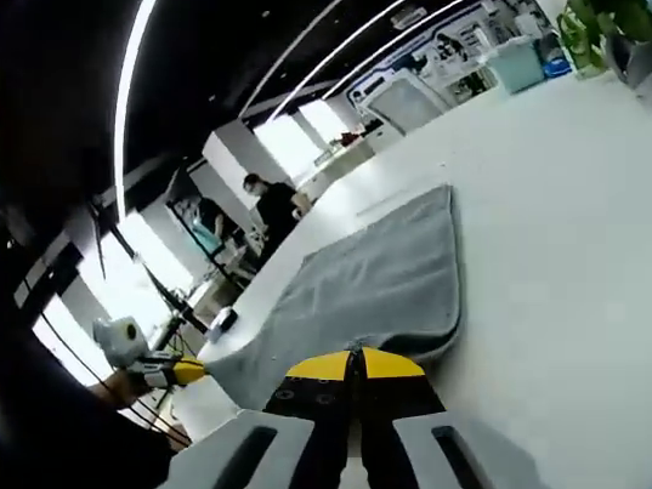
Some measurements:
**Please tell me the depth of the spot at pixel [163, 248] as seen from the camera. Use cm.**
381.2 cm

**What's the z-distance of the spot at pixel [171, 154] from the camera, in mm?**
3606 mm

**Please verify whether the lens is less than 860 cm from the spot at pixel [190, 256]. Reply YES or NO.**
YES

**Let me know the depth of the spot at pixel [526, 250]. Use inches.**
6.6 in

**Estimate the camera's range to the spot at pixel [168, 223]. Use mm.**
4004 mm

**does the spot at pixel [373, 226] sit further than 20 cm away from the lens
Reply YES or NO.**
YES

